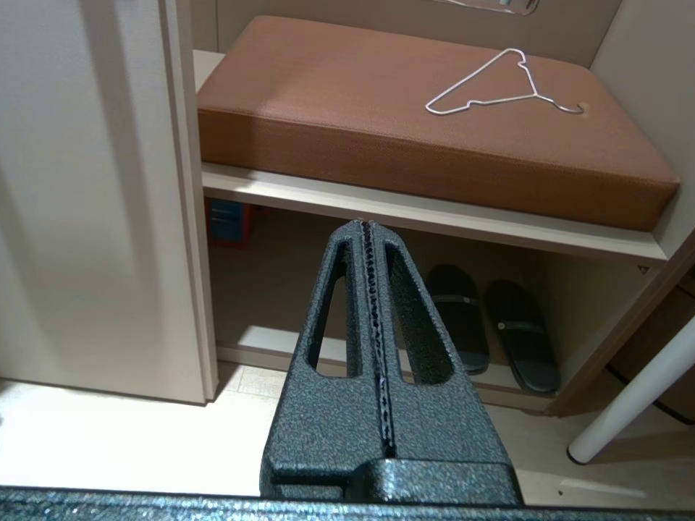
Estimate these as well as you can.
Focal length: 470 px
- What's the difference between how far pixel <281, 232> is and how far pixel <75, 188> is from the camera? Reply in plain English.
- It's 22.9in farther away.
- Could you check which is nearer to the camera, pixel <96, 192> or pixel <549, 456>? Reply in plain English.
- It looks like pixel <96, 192> is nearer.
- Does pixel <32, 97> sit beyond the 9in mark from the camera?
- yep
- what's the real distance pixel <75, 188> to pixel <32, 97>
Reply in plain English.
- approx 4.4in
